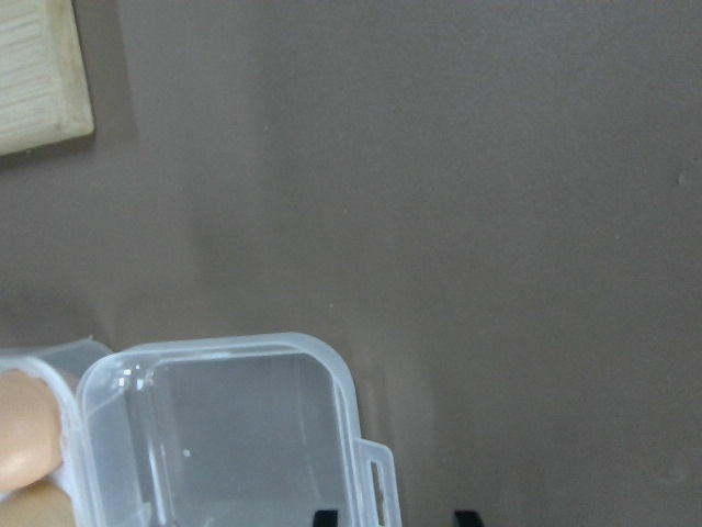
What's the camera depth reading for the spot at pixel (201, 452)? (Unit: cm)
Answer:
approx. 21.3 cm
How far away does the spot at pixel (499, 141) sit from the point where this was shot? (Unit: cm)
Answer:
approx. 16.6 cm
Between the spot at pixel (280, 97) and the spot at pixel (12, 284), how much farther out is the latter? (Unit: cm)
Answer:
approx. 4.7 cm
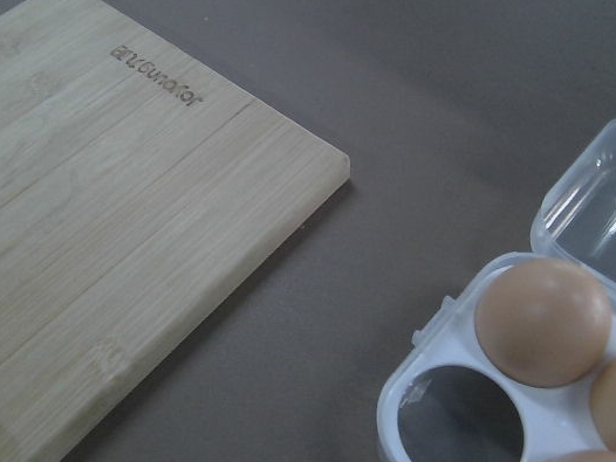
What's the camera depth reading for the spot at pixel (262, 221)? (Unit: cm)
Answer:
approx. 24.9 cm
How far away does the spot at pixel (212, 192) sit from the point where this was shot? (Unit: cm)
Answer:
approx. 25.8 cm
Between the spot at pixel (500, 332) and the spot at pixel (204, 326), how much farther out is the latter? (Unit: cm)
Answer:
approx. 5.4 cm
